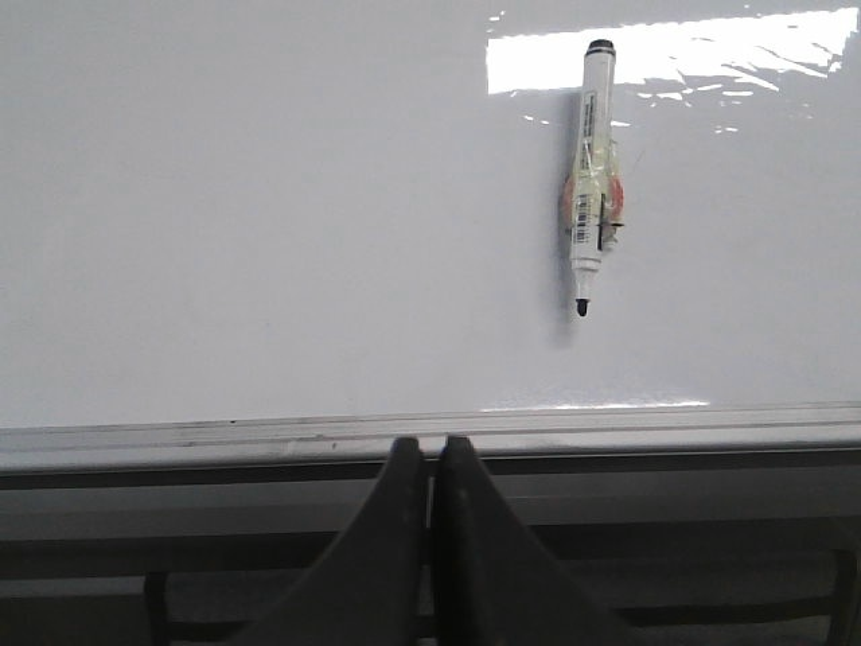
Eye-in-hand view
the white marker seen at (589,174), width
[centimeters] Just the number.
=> 1.8
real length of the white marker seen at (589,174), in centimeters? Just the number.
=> 14.0
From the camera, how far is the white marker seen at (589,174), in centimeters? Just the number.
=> 33.0
